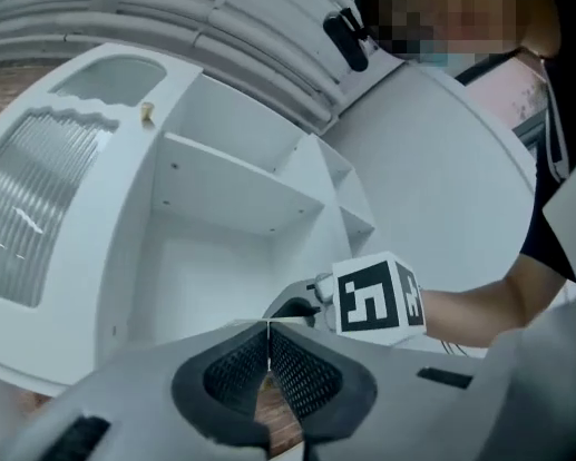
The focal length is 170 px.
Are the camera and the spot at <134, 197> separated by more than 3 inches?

yes

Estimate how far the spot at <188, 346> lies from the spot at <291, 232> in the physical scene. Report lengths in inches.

approx. 18.0 inches

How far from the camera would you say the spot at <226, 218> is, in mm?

approx. 439 millimetres

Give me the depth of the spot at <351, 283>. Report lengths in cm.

approx. 14.6 centimetres

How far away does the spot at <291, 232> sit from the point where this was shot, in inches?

approx. 20.2 inches

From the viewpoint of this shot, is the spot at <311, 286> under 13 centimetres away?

no

